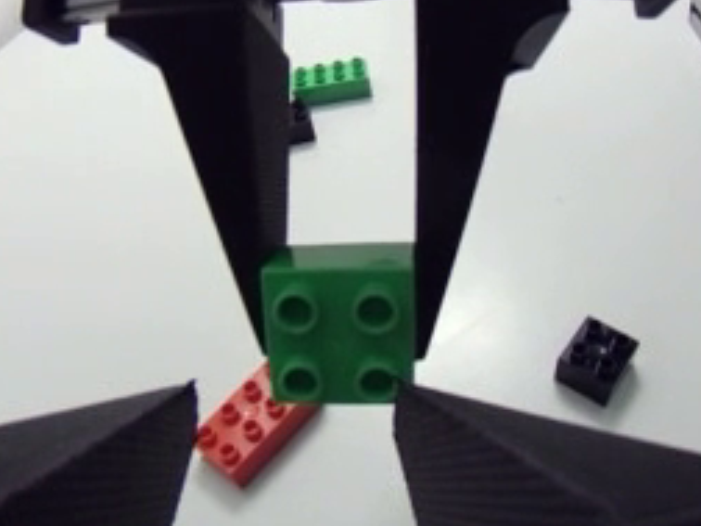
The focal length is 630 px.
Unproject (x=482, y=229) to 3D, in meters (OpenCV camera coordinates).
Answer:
(0.081, -0.020, 0.382)

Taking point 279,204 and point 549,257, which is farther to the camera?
point 549,257

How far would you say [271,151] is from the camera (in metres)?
0.14

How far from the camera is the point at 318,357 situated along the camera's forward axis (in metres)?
0.13

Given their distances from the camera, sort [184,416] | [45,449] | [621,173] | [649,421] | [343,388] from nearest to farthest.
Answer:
[45,449] < [184,416] < [343,388] < [649,421] < [621,173]

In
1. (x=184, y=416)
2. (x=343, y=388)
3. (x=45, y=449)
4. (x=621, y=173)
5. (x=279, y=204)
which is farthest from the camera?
(x=621, y=173)

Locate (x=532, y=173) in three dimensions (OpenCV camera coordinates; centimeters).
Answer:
(12.2, -5.8, 40.8)

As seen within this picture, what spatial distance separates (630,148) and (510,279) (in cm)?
14.8

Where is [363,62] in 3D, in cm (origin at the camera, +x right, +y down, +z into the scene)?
(1.2, -16.3, 50.1)

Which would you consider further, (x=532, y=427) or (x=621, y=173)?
(x=621, y=173)

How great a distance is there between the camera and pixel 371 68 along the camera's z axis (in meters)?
0.53

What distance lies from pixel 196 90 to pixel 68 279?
0.34 m

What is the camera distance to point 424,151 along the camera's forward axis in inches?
4.82

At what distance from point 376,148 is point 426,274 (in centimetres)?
33.5

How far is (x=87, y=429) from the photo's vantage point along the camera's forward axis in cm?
7.2

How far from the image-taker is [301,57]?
0.57 metres

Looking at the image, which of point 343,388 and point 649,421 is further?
point 649,421

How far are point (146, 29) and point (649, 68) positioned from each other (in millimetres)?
472

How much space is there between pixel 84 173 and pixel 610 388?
0.43 m

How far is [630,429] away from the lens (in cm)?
27.8

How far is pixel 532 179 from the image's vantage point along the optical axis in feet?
1.33

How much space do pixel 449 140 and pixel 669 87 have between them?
1.382 ft

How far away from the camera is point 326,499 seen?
0.28 meters
